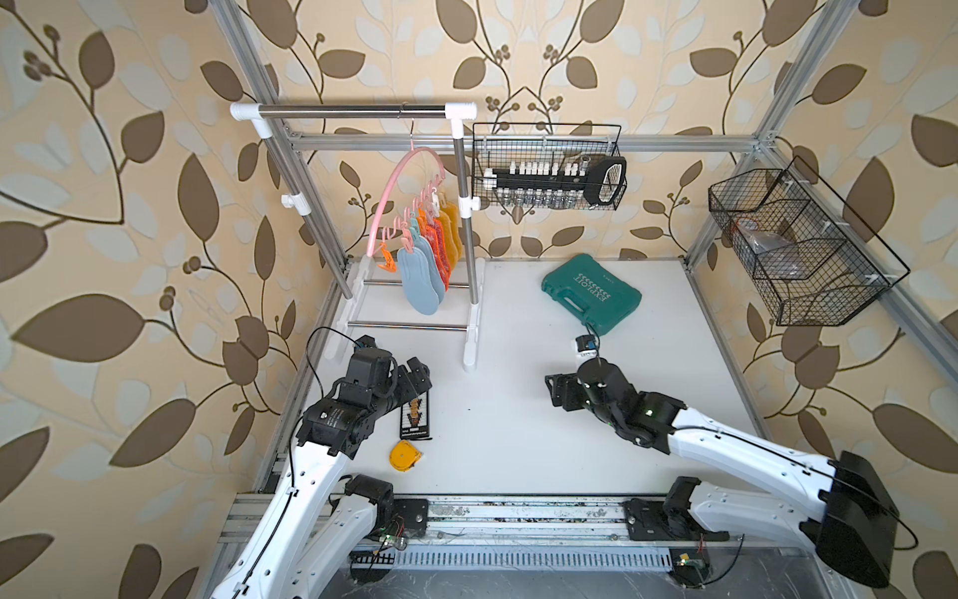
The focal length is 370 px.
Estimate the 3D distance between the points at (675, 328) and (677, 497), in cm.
51.2
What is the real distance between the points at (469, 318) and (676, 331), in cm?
59.2
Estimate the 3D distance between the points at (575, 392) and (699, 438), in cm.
23.6
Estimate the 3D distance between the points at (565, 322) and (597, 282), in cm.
15.6
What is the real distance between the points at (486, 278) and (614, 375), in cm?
66.5
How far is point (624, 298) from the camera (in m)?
1.069
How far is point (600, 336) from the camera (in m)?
1.028
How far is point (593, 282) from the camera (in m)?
1.093
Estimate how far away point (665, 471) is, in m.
0.833
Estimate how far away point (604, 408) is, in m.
0.635
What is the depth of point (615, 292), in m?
1.080
